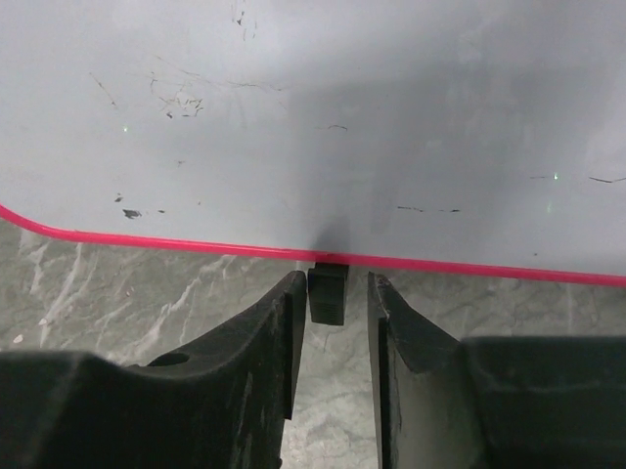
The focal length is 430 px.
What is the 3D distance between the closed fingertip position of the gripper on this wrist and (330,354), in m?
0.052

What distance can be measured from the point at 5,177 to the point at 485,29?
150mm

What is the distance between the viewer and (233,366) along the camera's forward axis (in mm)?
75

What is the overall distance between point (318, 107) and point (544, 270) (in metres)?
0.103

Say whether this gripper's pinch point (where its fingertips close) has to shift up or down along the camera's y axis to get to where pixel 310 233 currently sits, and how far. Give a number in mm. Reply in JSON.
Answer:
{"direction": "up", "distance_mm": 19}

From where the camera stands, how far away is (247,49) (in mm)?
96

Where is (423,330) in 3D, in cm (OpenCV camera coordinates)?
(2.4, 2.1, 9.2)

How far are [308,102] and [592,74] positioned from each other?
65 millimetres

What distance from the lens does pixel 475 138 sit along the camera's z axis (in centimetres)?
10.6

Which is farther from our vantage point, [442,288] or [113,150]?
[442,288]

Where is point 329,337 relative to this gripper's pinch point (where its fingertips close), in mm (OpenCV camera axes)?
(-1, 28, 39)

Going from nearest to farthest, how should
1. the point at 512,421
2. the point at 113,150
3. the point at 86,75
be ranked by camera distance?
the point at 512,421, the point at 86,75, the point at 113,150

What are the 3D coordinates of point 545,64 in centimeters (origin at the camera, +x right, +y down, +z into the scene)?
(5.1, -3.7, 8.8)

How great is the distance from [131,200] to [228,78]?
64mm

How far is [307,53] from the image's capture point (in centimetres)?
9.4

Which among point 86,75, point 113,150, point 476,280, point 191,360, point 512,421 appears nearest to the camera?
point 512,421

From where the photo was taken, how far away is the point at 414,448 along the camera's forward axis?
6.1 cm

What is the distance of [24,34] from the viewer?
10.1cm

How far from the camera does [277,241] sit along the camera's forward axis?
0.506ft

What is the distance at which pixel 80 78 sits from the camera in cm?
10.9

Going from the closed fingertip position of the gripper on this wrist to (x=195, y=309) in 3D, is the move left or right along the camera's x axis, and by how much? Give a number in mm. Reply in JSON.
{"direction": "left", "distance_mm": 60}

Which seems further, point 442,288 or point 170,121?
point 442,288

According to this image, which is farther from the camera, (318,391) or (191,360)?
(318,391)

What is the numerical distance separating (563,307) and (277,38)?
164mm

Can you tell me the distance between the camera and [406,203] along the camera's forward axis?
0.424 ft

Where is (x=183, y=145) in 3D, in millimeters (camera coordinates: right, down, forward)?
(-36, -25, 122)

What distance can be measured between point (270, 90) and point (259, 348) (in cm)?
6.0
